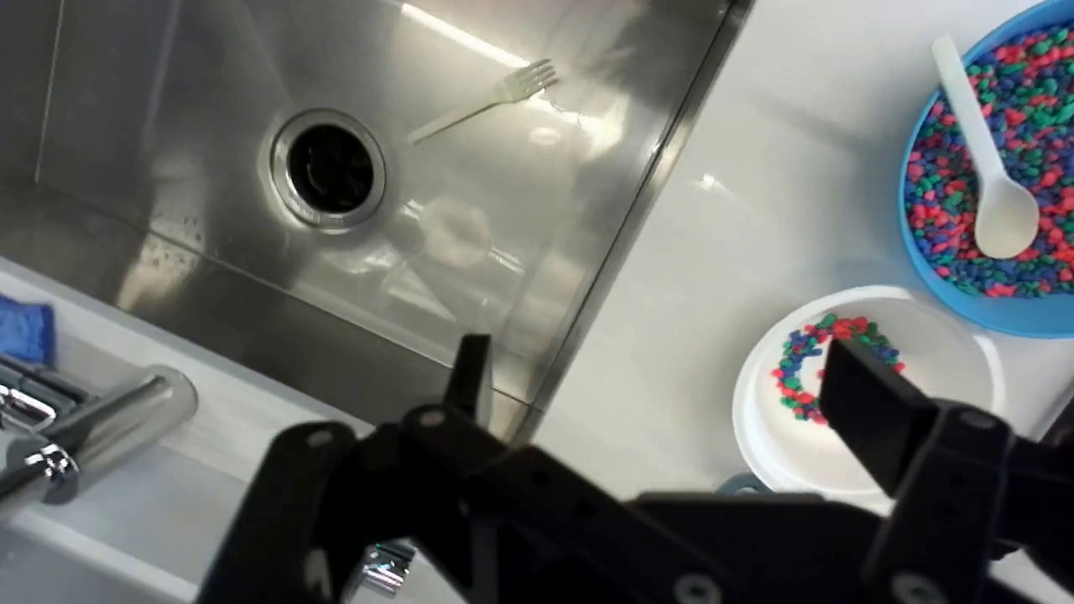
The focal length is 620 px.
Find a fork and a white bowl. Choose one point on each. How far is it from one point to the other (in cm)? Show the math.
Fork: at (534, 76), depth ~ 54.4 cm
White bowl: at (800, 458), depth ~ 42.6 cm
Difference across the image ~ 35.9 cm
Depth difference = 54.4 - 42.6 = 11.8 cm
Straight-line distance = sqrt(difference across the image**2 + depth difference**2) = sqrt(35.9**2 + 11.8**2) = 37.8 cm
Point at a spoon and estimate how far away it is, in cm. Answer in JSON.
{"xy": [1008, 212], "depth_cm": 34.7}
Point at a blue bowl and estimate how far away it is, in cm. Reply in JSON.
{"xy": [1038, 317], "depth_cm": 34.8}
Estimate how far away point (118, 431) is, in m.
0.433
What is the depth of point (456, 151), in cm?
57.8
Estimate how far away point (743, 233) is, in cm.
40.3
